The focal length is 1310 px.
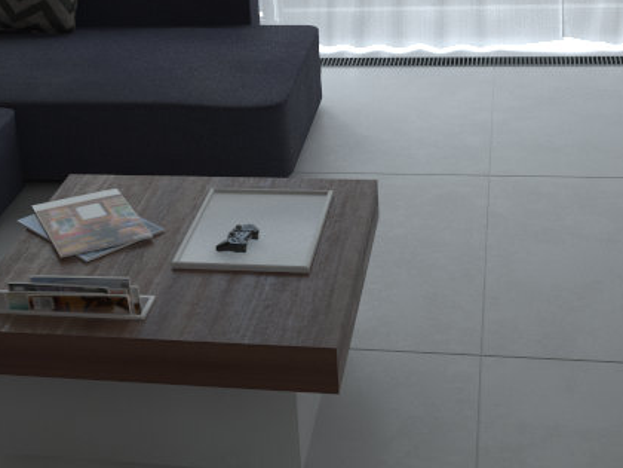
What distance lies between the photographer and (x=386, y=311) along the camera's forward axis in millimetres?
3390

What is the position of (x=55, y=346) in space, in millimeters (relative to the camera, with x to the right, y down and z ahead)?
(-515, 226, 2664)

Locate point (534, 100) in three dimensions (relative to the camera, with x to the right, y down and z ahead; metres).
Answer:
(0.78, -0.47, 4.70)

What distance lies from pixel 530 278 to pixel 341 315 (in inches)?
38.5

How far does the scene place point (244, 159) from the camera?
4.03 m

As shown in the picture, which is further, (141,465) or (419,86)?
(419,86)

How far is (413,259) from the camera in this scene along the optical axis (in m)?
3.64

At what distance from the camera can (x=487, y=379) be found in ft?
10.1

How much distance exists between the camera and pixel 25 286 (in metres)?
2.74

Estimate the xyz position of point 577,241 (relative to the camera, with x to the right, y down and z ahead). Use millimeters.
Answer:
(719, 12, 3697)

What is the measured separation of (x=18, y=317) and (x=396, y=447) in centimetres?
84

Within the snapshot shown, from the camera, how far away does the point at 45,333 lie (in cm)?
266

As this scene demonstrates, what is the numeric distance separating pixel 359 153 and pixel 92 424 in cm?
176

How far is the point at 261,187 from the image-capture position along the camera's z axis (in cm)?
326

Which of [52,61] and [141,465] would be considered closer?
[141,465]

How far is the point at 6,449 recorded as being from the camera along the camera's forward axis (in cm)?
289

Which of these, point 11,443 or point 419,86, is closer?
point 11,443

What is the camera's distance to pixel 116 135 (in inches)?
160

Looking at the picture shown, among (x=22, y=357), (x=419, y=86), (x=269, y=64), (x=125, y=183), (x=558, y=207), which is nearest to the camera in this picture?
(x=22, y=357)

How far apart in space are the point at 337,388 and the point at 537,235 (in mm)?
1305

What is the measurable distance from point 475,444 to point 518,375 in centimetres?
29

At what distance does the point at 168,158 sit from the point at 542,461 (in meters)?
1.68

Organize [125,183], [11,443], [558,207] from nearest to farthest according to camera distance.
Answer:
[11,443] → [125,183] → [558,207]
